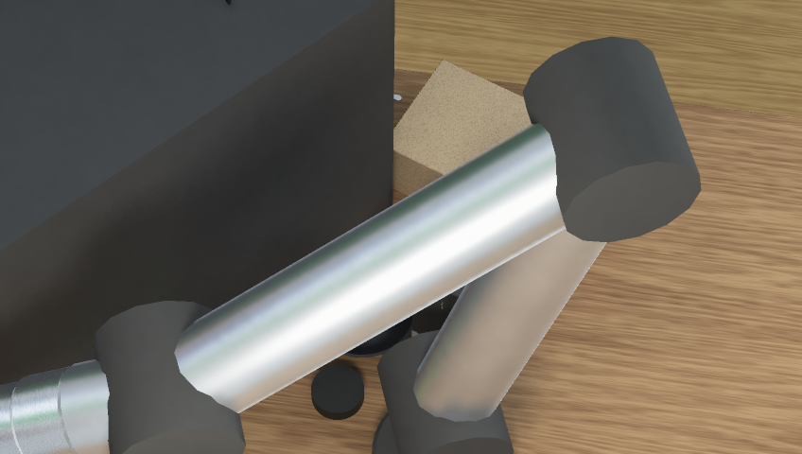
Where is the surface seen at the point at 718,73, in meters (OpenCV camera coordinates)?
(0.500, -0.242, 2.735)

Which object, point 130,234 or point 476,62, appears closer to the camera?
point 130,234

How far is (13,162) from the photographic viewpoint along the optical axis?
138.0cm

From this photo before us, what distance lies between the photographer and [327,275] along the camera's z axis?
1.230 metres

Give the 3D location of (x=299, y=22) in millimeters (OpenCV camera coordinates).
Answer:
(-85, -172, 1456)

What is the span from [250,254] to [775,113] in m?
1.304

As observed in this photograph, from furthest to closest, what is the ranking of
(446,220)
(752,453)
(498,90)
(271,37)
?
(498,90) → (752,453) → (271,37) → (446,220)

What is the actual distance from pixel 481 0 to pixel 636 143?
66.26 inches

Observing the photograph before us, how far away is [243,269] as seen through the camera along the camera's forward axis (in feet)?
5.383

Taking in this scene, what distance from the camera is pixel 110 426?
1.265 m

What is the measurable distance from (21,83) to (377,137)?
14.44 inches

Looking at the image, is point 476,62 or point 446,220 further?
point 476,62

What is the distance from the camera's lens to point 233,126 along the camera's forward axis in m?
1.449

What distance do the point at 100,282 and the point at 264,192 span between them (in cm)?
17.8

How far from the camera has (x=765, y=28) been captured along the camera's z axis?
2782mm

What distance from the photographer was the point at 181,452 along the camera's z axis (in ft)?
4.149

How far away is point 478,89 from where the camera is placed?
5.808ft

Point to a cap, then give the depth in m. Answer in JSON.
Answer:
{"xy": [338, 392], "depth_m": 1.652}
